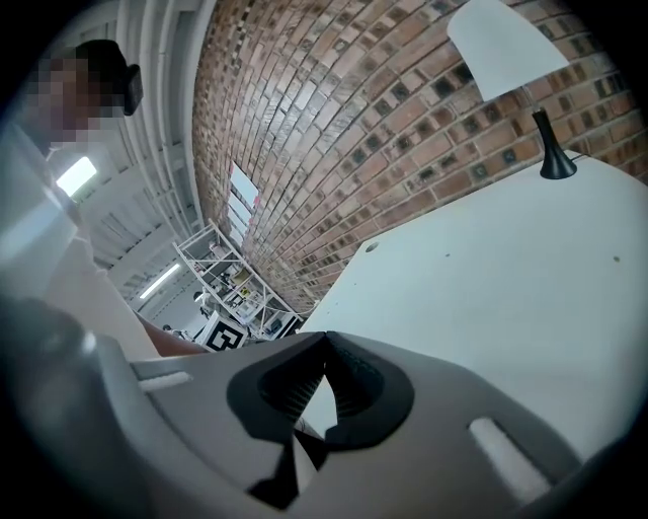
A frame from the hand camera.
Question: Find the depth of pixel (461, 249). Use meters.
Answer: roughly 0.229 meters

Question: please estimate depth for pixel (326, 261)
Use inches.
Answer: roughly 37.3 inches

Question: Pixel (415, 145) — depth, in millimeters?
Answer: roughly 345 millimeters

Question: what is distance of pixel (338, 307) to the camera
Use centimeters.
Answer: roughly 38.8 centimeters

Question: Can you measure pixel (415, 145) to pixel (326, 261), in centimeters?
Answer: roughly 74.0 centimeters

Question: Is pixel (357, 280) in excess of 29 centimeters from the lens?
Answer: yes

